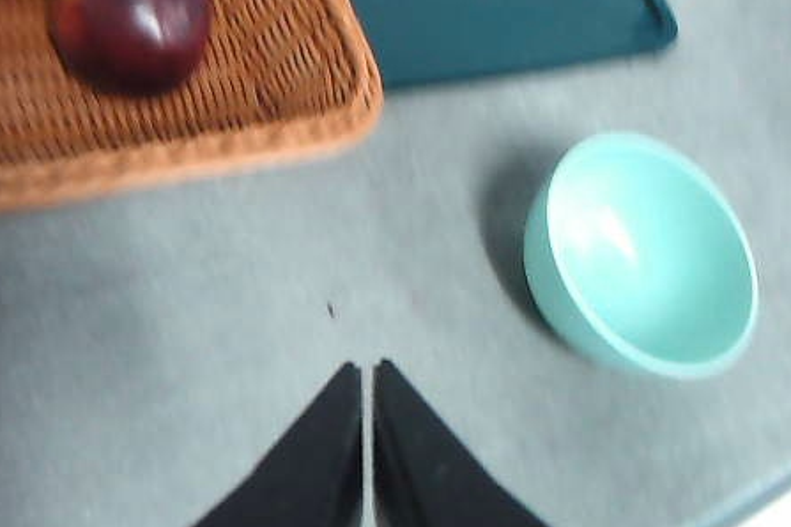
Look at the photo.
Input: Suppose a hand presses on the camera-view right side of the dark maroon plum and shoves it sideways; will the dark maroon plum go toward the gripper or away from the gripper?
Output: Away from the gripper.
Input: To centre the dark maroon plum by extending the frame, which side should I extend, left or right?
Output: Left.
